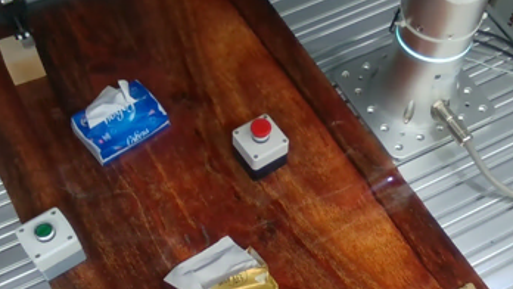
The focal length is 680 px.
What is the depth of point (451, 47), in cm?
105.7
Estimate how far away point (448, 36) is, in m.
1.031
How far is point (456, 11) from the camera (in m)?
0.987
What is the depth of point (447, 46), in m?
1.052
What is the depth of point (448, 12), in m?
0.990
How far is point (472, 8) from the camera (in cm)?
98.8
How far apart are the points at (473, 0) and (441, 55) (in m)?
0.112
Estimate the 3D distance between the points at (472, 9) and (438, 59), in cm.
10.5
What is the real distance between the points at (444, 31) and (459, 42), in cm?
4.1
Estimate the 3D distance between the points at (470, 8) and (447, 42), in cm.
6.9
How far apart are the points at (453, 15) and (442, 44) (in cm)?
6.1
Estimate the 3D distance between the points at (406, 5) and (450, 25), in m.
0.078
